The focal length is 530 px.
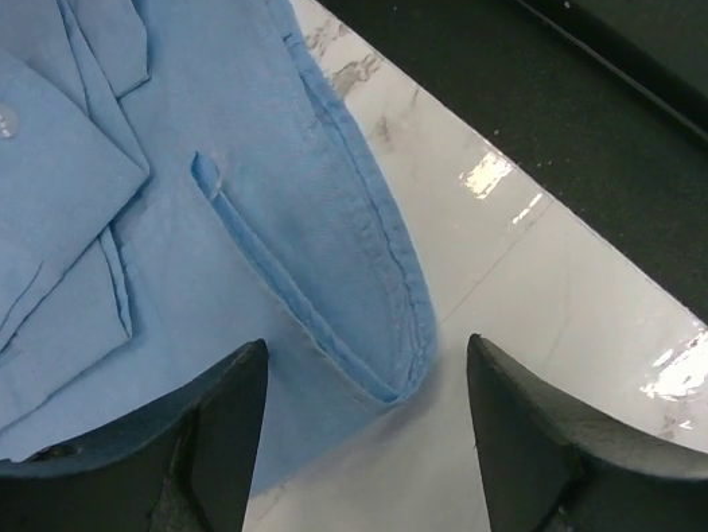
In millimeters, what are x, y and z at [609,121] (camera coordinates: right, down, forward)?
(68, -38, 139)

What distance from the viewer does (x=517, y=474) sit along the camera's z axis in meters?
0.093

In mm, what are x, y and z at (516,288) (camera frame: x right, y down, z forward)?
(46, 7, 147)

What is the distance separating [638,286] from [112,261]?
17.4 cm

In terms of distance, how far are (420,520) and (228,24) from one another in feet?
0.562

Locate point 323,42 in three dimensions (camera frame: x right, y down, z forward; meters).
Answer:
(-0.009, -0.070, 0.169)

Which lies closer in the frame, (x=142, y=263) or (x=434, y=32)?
(x=434, y=32)

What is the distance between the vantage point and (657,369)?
0.134 m

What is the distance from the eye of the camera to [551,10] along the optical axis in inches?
5.67

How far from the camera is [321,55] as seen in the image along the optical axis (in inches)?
6.66

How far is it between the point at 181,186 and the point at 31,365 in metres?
0.101

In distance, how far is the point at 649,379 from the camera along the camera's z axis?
134 millimetres

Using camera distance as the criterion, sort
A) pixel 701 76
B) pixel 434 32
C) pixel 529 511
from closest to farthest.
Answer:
pixel 529 511 < pixel 701 76 < pixel 434 32

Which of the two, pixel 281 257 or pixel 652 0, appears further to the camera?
pixel 281 257

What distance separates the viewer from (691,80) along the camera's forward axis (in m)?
0.129

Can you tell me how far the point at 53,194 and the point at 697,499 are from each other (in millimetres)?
208

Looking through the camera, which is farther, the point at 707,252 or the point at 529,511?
the point at 707,252

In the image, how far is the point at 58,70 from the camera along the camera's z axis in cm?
19.5

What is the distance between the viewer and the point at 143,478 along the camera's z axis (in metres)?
0.067

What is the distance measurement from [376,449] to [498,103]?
11.0 cm

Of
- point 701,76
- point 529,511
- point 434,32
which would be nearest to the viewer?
point 529,511

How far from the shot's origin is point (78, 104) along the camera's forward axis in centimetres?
19.1

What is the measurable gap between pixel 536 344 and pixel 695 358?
1.55 inches
